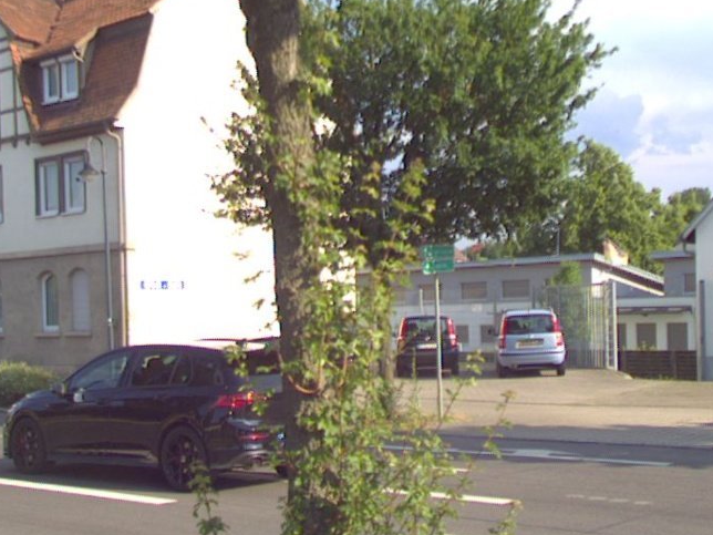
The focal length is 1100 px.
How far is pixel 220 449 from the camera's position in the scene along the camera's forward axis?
33.5ft

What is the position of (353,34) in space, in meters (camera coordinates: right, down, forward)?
(-0.01, -0.60, 2.99)

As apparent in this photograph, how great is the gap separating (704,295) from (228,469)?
69.3 feet

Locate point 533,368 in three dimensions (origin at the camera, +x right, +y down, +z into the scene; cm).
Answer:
(413, 232, 2613)

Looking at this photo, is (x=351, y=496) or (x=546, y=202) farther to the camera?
(x=546, y=202)

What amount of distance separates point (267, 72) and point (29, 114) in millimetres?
27566

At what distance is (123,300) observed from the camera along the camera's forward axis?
27056 millimetres

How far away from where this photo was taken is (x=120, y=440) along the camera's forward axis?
11.2 m

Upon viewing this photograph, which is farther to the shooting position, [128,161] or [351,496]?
[128,161]

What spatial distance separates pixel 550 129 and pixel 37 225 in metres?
16.6

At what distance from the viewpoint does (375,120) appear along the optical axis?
67.7ft

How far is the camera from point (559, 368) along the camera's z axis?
25.6 meters

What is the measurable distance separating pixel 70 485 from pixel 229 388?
2.36 meters

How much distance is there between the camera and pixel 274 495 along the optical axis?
10.2 meters

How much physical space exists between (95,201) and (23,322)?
4.32 meters

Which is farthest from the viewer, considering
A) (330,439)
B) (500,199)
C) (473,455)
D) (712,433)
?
(500,199)

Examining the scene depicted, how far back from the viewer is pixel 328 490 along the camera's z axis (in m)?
10.6

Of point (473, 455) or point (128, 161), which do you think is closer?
point (473, 455)

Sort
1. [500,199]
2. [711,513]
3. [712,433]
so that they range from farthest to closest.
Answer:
[500,199] → [712,433] → [711,513]

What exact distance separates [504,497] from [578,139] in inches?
402

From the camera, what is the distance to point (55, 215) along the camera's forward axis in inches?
1140

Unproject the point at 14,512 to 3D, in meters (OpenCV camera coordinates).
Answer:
(-2.99, 2.08, 9.46)

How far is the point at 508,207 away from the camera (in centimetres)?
1763
